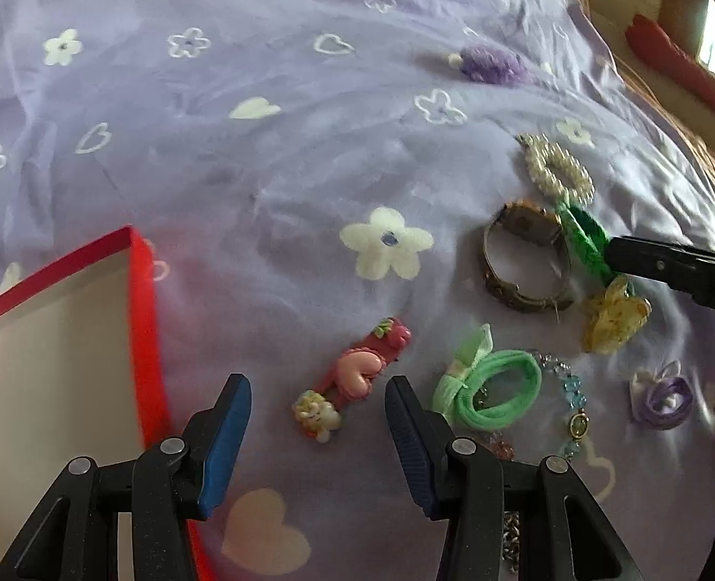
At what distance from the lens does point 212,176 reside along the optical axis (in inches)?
7.23

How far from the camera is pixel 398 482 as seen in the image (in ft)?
0.372

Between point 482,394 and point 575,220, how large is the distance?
0.391ft

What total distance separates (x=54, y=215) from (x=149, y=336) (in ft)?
0.546

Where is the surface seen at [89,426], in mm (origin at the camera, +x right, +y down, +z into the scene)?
(-133, 69, 116)

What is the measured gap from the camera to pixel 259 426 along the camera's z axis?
12.4cm

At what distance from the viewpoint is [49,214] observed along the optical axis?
0.172m

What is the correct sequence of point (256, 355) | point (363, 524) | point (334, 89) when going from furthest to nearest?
point (334, 89) → point (256, 355) → point (363, 524)

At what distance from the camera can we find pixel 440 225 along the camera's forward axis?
170 millimetres

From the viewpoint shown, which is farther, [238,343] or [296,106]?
[296,106]

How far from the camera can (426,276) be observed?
0.157 m

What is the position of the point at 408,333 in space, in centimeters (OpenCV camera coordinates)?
(2.1, 1.7, 13.5)

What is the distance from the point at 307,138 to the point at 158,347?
15.6cm

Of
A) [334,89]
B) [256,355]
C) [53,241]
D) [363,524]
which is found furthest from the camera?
[334,89]

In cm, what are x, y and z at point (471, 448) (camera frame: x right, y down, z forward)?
(3.1, 4.1, 7.6)

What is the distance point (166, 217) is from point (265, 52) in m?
0.209

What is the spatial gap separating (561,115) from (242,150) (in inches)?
11.99

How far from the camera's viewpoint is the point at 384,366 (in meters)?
0.132

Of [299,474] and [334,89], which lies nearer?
[299,474]

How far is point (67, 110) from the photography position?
191mm

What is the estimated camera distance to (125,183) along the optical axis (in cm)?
18.0

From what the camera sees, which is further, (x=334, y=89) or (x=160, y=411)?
(x=334, y=89)

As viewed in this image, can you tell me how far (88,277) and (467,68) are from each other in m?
0.381
